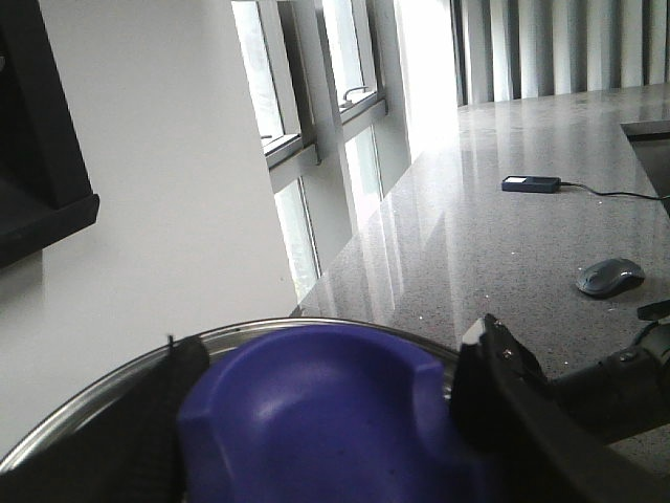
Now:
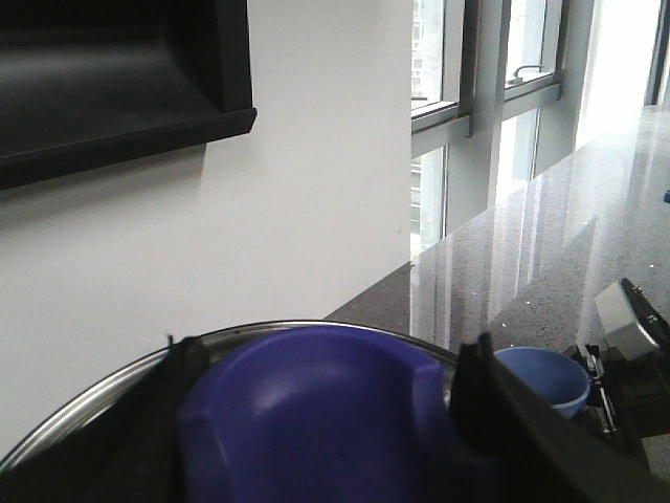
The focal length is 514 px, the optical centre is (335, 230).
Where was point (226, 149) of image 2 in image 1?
[68, 245]
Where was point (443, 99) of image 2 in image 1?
[286, 132]
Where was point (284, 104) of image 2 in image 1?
[127, 179]
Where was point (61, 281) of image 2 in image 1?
out of view
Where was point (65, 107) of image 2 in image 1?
out of view
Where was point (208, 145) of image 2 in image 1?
[45, 249]
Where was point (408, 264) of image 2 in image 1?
[298, 308]
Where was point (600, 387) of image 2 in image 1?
hidden
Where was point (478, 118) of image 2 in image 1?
[323, 145]
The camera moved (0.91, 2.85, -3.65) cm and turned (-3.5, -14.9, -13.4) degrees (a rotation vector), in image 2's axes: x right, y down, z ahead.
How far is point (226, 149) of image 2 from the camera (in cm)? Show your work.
Match in image 1: (68, 245)
Lens distortion: small
With the camera's turn undone = (68, 245) rotated by (3.5, 14.9, 13.4) degrees = (226, 172)
Disparity in y = 172 - 149 = 23 px
Pixels from centre = 172 - 230 = -58 px
Depth = (focal length * move down - pixels from centre * move ahead) / disparity = (514 * 2.85 - (-58) * (-3.65)) / 23 = (1464.9 - 211.7) / 23 = 1253.2 / 23 = 54.5 cm
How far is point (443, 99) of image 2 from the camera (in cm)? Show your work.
Match in image 1: (286, 132)
Lens distortion: small
With the camera's turn undone = (286, 132) rotated by (3.5, 14.9, 13.4) degrees = (448, 104)
Disparity in x = 448 - 443 = 5 px, too small to triangulate
Estimated depth ~ 166.6 cm
